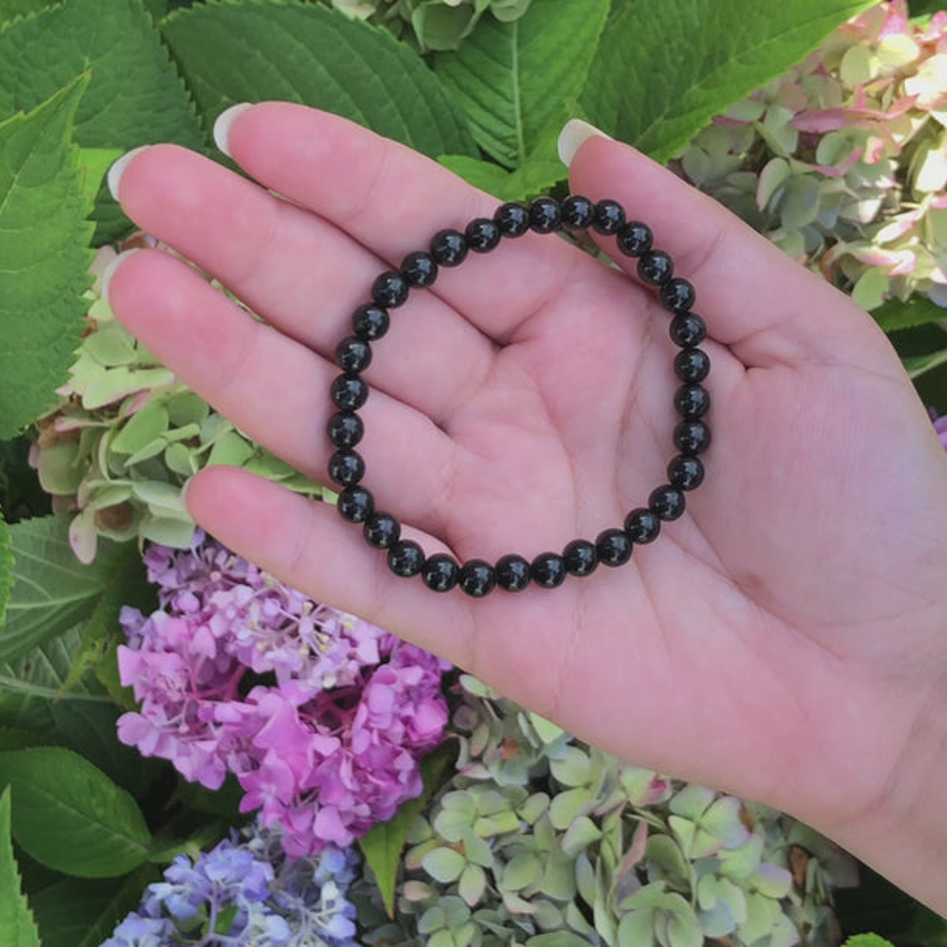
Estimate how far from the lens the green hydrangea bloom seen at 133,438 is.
I'd say 35.3 centimetres.

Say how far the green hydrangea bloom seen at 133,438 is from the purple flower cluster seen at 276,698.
I get 6.6 centimetres.

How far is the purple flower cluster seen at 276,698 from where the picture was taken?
Approximately 34.5 centimetres.

